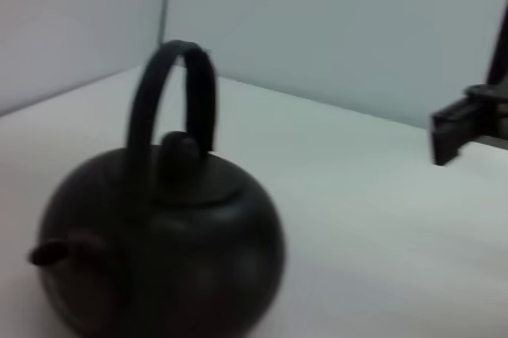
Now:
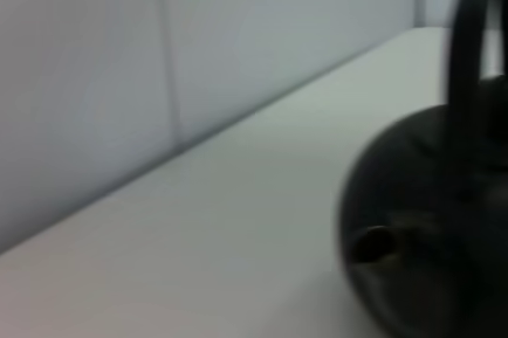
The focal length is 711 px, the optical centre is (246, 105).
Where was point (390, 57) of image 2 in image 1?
[127, 84]
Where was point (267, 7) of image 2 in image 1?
[15, 25]
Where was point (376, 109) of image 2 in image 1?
[103, 132]
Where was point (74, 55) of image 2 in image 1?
out of view
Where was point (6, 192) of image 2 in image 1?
out of view
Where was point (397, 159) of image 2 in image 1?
[91, 188]
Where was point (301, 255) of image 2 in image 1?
[7, 258]
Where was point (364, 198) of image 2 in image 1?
[60, 216]
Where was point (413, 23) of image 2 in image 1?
hidden
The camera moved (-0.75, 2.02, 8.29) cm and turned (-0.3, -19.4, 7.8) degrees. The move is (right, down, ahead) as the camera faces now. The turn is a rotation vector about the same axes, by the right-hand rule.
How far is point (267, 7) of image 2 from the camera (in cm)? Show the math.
Same point in image 1: (15, 25)
Lens distortion: small
Without the rotation = (15, 25) rotated by (0.3, 19.4, -7.8) degrees = (254, 40)
Disparity in y = 40 - 7 = 33 px
Pixels from centre = 40 - 105 = -65 px
Depth = (focal length · move down - pixels from centre · move ahead) / disparity = (711 · 2.02 - (-65) · 8.29) / 33 = (1436.22 - (-538.85)) / 33 = 1975.07 / 33 = 59.9 cm
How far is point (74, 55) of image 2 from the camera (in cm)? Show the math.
Same point in image 1: out of view, so can't triangulate
Depth ≈ 45.0 cm
